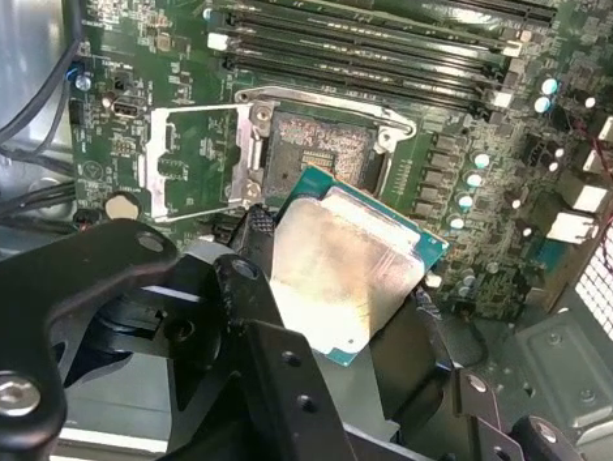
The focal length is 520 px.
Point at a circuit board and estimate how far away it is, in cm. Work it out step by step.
Position in the image: (438, 101)
Edges: (74, 156), (578, 156)
Apparent size = 578 − 74 = 504 px
True size ≈ 29.4 cm
Distance = focal length × true size ÷ apparent size = 520 × 29.4 ÷ 504 = 30.3 cm
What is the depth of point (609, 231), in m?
0.28
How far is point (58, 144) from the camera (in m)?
0.32
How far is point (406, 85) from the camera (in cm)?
27.7
